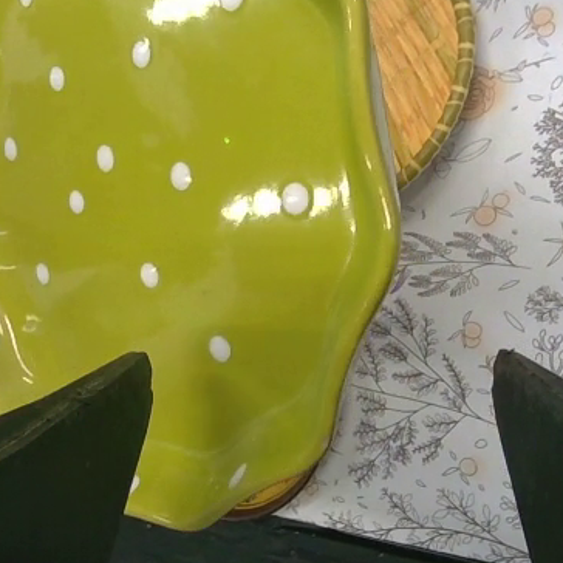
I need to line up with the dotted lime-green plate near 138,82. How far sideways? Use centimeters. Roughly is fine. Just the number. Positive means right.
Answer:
-5
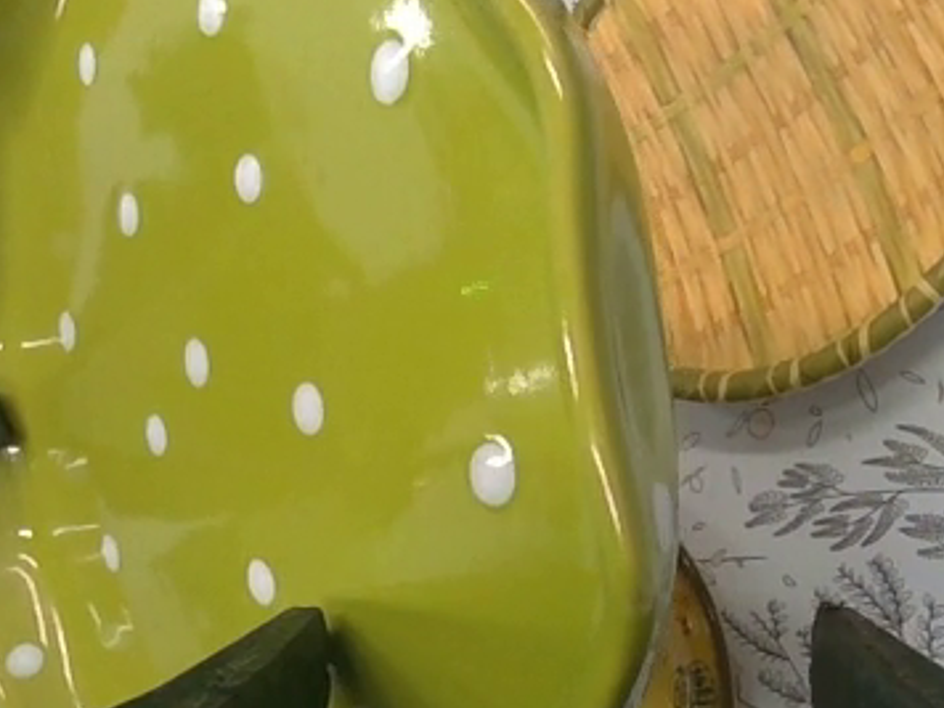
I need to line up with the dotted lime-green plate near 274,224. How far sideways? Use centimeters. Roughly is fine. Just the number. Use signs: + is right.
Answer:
-4
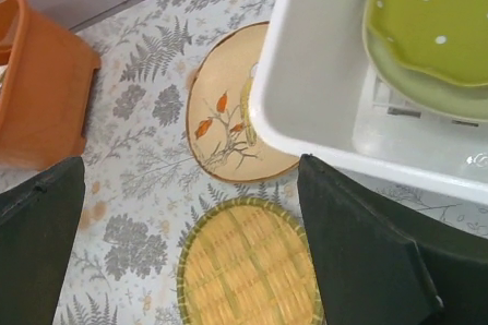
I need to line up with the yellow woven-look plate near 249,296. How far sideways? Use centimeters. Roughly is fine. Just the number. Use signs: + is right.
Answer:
6
